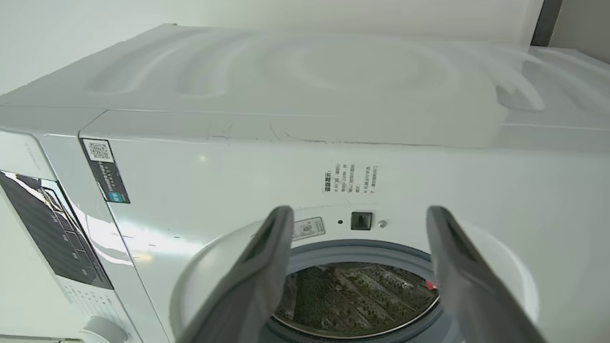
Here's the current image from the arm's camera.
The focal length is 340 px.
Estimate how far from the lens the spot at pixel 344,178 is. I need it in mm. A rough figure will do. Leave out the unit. 300
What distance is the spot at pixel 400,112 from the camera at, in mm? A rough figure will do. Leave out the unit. 342
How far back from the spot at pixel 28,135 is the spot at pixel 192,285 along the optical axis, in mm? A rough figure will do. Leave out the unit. 97
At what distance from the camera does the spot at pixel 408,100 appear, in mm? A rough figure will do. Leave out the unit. 372
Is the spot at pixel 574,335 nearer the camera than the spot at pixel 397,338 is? Yes
